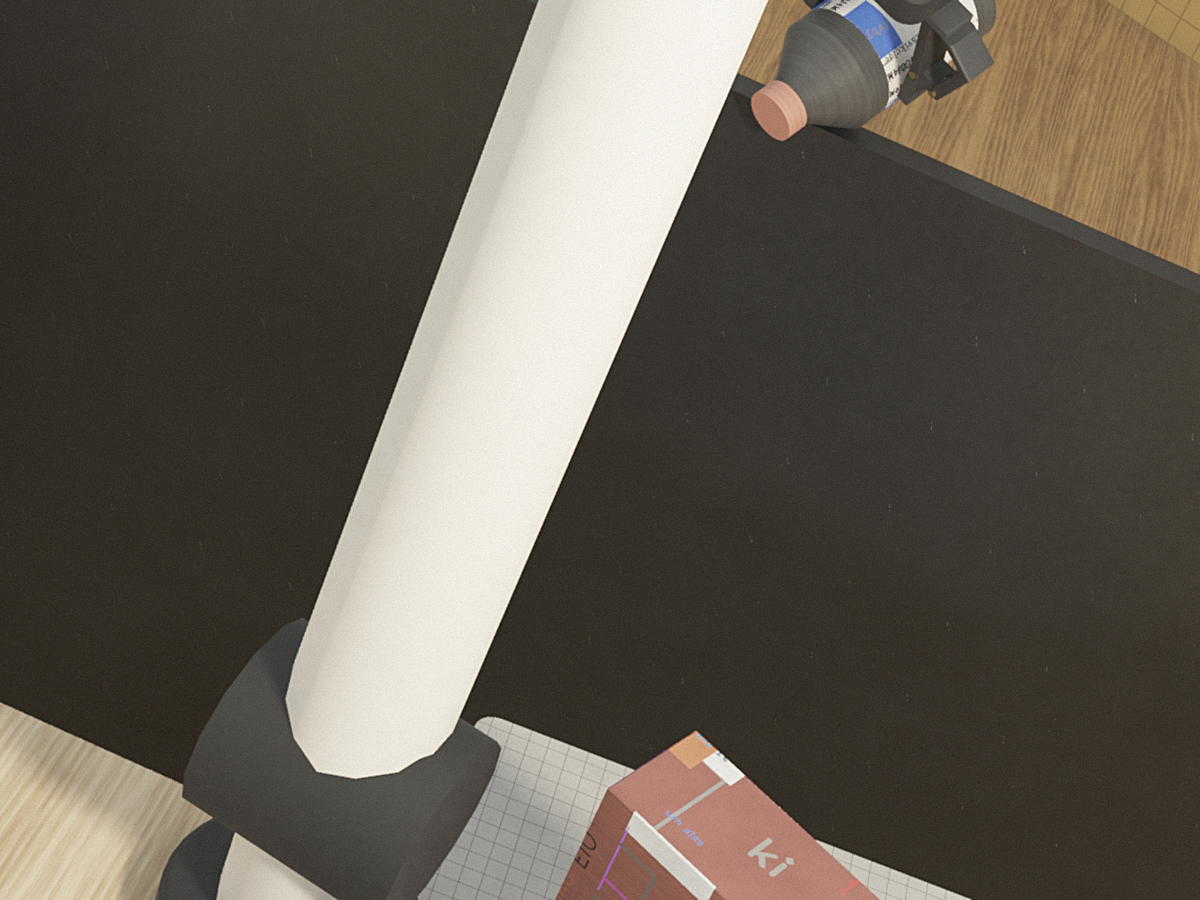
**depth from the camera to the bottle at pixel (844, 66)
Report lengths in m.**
1.309 m

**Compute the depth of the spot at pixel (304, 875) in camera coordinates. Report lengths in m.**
1.131 m

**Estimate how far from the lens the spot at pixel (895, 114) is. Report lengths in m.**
3.460 m

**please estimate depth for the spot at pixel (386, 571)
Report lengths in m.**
1.040 m

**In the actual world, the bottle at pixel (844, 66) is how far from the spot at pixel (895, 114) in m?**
2.187 m

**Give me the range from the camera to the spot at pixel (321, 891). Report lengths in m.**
1.153 m

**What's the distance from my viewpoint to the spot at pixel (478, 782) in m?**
1.160 m

